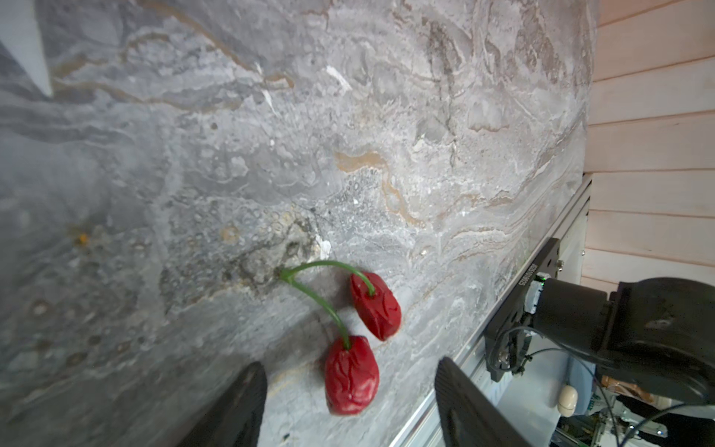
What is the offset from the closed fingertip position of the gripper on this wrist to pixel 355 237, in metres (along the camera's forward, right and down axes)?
(0.025, 0.003, -0.048)

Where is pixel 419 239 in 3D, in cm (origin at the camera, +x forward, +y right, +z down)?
(15.1, 4.2, 0.5)

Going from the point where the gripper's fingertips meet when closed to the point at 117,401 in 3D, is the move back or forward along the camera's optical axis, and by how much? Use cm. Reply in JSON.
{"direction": "back", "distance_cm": 2.2}

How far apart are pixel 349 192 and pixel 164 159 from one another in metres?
0.067

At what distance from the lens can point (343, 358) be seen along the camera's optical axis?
10.5 cm

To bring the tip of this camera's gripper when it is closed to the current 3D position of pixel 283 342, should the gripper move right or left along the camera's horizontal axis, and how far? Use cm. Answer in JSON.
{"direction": "left", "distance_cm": 2.6}

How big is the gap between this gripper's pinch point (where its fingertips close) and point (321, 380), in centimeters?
3.2

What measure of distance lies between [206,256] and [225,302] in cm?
1.7

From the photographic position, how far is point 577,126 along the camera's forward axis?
0.345 m

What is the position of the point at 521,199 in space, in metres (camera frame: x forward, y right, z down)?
(0.251, 0.172, -0.029)

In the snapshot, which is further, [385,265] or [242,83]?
[385,265]

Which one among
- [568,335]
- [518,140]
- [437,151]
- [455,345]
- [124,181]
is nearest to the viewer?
[124,181]

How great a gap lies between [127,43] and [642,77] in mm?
608

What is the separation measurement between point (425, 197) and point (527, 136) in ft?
0.536

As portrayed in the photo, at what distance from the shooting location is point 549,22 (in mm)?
228

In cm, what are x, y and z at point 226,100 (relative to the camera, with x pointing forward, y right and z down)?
(7.8, -3.8, -3.8)

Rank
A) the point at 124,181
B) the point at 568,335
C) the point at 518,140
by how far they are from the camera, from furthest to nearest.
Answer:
1. the point at 568,335
2. the point at 518,140
3. the point at 124,181

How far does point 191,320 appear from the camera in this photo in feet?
0.265

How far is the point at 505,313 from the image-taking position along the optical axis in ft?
0.823

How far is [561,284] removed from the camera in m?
0.271

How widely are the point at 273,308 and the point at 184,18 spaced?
8.9cm

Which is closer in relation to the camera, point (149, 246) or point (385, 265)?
point (149, 246)

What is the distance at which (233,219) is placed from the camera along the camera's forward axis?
0.276 ft

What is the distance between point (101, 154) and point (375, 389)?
0.386 ft

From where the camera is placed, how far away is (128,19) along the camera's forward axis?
0.204ft

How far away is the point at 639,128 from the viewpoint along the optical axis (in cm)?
39.8

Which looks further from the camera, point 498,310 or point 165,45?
point 498,310
